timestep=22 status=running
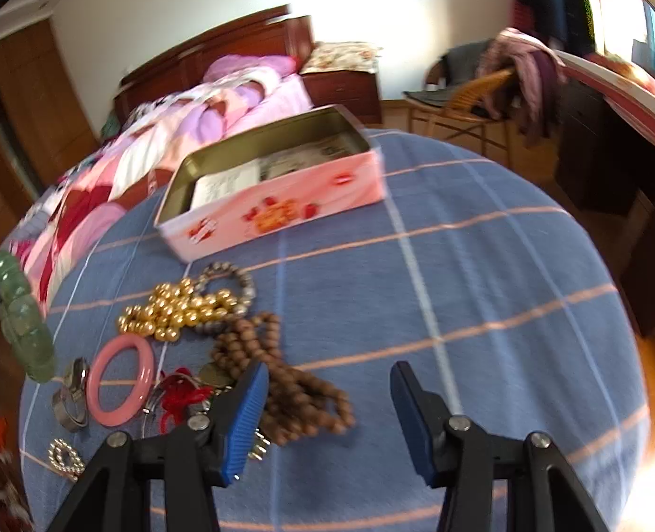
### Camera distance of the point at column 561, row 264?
Roughly 6.2 inches.

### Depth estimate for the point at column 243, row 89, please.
Roughly 46.2 inches.

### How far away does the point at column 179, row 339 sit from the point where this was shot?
Roughly 7.3 inches.

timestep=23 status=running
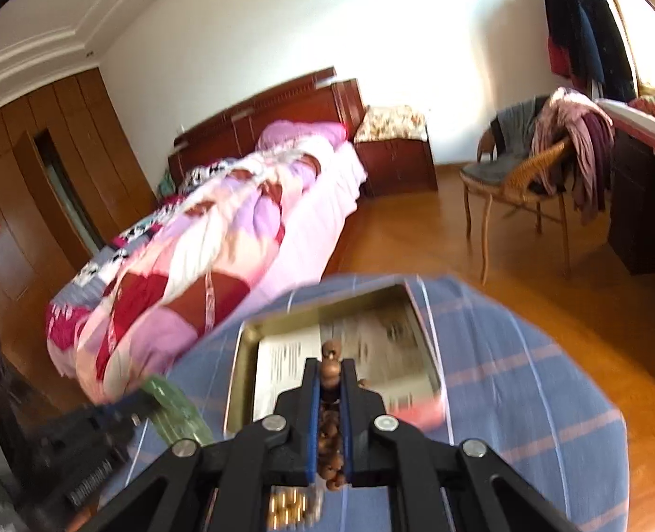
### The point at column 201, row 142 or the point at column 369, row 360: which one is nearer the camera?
The point at column 369, row 360.

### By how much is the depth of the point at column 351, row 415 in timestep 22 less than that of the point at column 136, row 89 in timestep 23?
85.5 inches.

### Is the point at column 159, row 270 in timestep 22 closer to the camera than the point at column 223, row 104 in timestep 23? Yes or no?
Yes.

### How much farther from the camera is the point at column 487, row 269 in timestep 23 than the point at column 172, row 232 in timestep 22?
34.4 inches.

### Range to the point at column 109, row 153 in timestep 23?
Roughly 98.7 inches.

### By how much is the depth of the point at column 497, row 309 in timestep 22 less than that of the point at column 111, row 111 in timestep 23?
89.9 inches.

